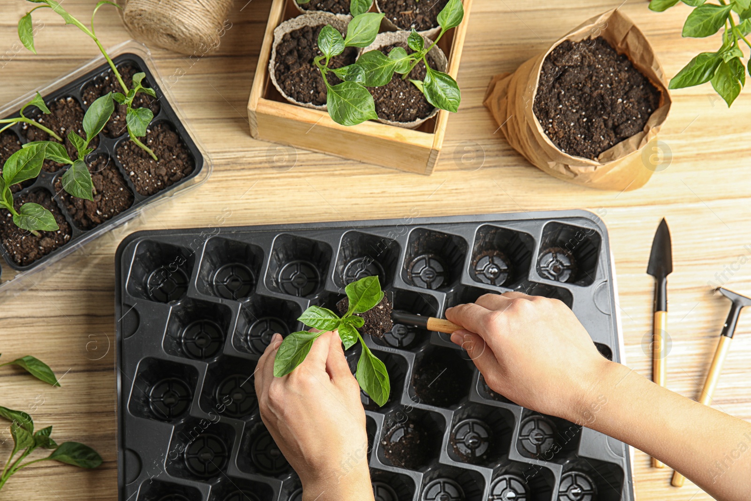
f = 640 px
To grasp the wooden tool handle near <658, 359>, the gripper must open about 11 millimetres.
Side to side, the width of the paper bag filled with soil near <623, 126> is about 134 millimetres.
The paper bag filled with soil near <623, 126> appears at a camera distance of 539 millimetres.
